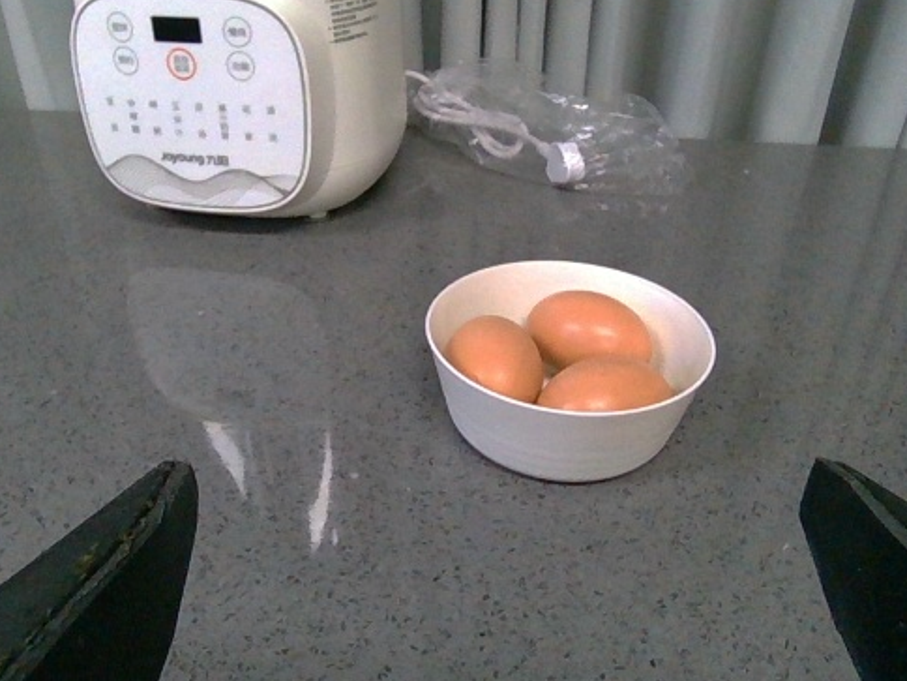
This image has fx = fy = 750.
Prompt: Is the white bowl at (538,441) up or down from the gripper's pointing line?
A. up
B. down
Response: B.

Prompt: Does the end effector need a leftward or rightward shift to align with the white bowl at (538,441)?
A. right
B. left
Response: A.

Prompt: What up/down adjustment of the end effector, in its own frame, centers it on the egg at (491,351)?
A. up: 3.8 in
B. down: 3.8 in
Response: B.

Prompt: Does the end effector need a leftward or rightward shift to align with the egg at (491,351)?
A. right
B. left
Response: A.

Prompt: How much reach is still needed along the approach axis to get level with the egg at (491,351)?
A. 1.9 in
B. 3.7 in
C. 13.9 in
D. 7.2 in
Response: D.

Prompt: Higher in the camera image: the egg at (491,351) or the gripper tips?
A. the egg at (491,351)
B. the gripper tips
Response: A.

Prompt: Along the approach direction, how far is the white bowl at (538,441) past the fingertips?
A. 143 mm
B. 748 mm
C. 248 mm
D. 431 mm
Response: A.

